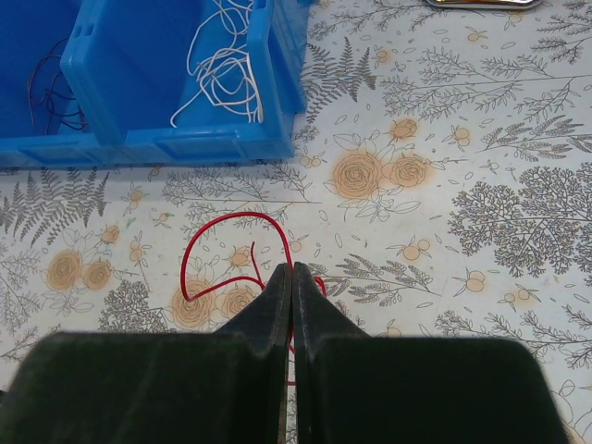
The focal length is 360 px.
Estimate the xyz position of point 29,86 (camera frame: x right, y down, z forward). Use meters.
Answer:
(-0.277, -0.145, 0.372)

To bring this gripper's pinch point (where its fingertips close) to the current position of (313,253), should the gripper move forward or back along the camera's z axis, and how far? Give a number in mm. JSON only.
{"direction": "forward", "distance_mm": 139}

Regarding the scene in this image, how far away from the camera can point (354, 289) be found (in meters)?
0.27

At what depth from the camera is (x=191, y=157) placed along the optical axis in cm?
31.2

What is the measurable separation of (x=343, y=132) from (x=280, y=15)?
10.4 centimetres

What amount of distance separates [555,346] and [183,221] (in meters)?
0.30

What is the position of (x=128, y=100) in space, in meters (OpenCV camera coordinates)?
(-0.141, -0.106, 0.303)

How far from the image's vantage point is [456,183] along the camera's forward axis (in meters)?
0.28

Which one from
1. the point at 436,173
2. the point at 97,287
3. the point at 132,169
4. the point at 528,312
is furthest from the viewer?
the point at 132,169

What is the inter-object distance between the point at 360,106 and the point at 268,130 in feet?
0.33

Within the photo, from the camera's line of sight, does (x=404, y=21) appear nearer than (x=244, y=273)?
No

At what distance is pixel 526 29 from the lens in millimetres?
303

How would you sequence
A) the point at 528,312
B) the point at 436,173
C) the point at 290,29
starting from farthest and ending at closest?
the point at 290,29
the point at 436,173
the point at 528,312

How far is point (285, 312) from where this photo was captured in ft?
0.31

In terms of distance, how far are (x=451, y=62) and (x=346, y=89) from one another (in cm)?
9.2

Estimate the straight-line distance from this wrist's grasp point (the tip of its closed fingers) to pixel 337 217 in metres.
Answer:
0.15

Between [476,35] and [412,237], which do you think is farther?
[476,35]

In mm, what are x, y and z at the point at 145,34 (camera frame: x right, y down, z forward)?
(-135, -171, 322)

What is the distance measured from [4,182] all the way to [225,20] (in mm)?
309

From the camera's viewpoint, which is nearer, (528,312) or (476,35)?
(528,312)

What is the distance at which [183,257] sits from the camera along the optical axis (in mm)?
316

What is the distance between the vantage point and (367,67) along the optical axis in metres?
0.33

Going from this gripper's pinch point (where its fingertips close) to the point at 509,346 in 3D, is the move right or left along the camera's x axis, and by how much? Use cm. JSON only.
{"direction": "right", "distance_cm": 2.2}

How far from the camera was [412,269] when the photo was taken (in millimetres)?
264

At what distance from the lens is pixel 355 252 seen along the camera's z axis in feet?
0.92

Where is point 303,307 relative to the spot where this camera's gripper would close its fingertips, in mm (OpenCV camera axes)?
(3, 2, -53)

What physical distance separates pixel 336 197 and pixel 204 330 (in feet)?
0.49
